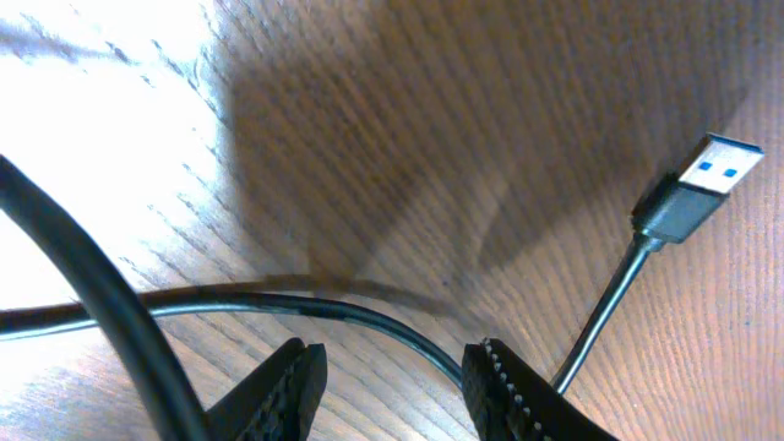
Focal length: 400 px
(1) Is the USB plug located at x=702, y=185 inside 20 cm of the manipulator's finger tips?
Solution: Yes.
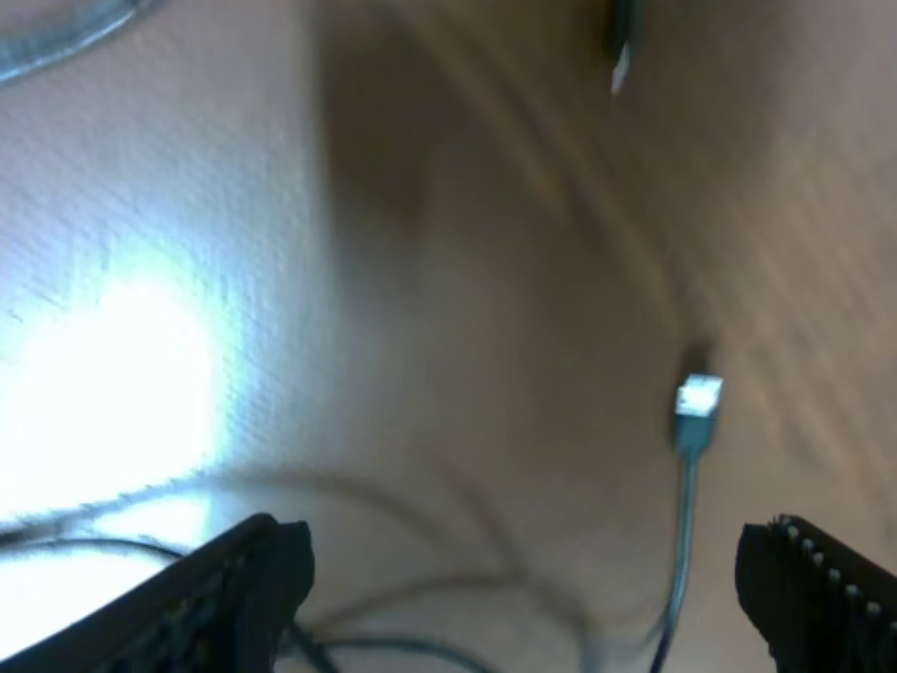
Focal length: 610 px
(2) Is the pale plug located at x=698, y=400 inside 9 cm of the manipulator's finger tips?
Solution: No.
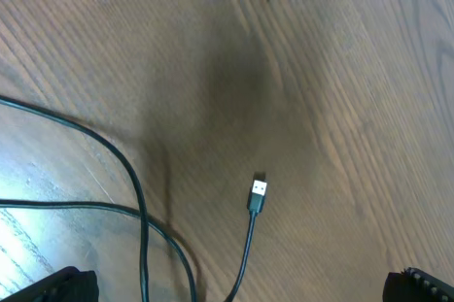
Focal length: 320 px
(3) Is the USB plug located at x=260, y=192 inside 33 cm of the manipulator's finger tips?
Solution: Yes.
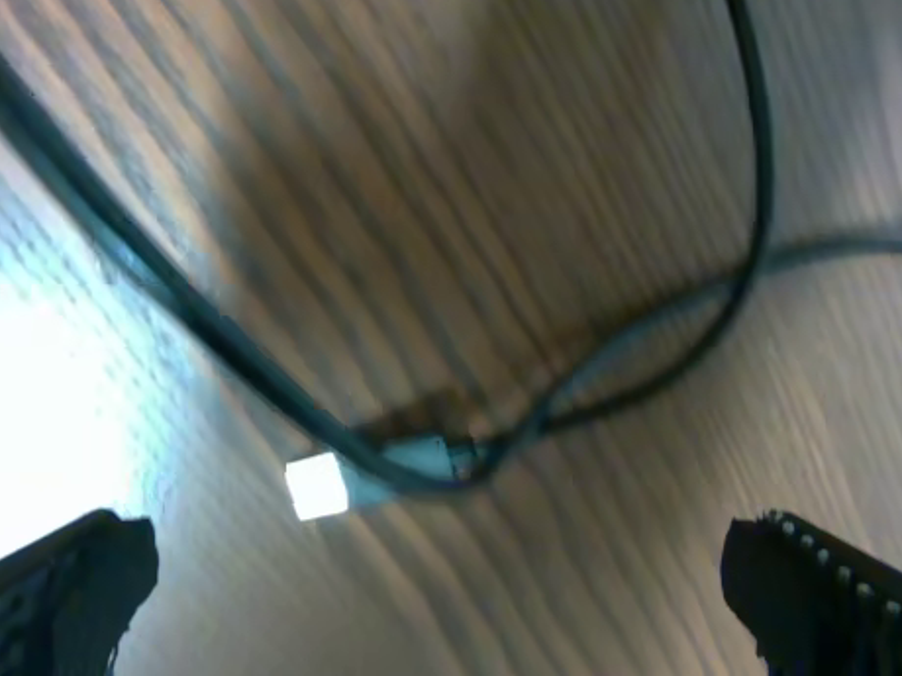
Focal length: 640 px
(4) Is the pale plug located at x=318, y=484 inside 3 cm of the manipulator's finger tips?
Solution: No.
